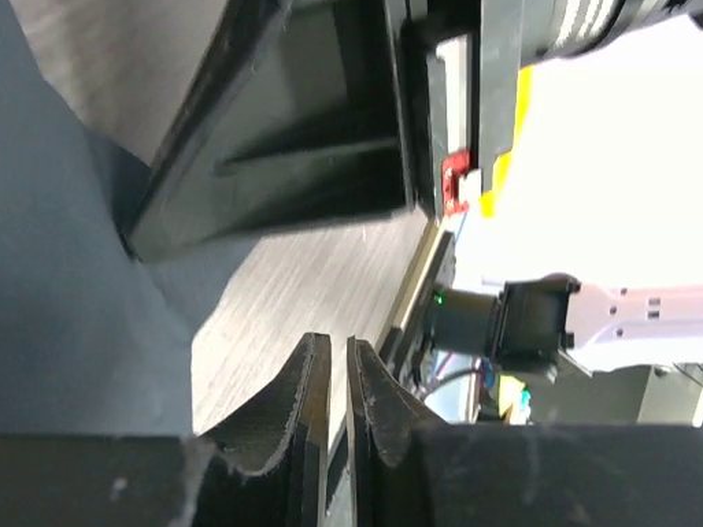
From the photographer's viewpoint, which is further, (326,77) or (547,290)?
(547,290)

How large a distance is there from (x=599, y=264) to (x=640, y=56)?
31.0cm

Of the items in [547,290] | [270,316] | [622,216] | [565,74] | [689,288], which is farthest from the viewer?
[622,216]

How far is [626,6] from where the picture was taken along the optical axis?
0.433 ft

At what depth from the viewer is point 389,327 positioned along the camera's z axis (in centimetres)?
43.6

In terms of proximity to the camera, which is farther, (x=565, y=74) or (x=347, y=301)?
(x=565, y=74)

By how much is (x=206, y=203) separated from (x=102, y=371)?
5.9 cm

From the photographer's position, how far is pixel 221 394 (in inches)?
8.54

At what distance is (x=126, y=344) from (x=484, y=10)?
134 mm

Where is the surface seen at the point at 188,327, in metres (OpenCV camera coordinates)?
(-0.058, 0.023, 0.190)

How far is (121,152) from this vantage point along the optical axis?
152 mm

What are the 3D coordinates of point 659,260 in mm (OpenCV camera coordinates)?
(432, -4, 751)

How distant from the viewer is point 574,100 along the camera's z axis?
2.124 ft

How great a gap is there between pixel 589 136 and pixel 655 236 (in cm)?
17.6

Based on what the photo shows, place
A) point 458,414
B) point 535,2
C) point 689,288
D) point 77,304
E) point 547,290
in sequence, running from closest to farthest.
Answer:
1. point 535,2
2. point 77,304
3. point 689,288
4. point 547,290
5. point 458,414

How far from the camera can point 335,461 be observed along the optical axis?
348 mm

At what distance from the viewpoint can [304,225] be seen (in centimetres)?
15.6

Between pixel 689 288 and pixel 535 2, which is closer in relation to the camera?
pixel 535 2

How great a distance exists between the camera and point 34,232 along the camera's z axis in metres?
0.130

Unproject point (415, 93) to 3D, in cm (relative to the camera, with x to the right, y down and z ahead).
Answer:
(1.5, -4.0, 12.7)

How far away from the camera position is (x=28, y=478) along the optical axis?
0.103 ft

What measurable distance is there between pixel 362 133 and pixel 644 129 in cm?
61.8

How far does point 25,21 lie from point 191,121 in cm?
4.1
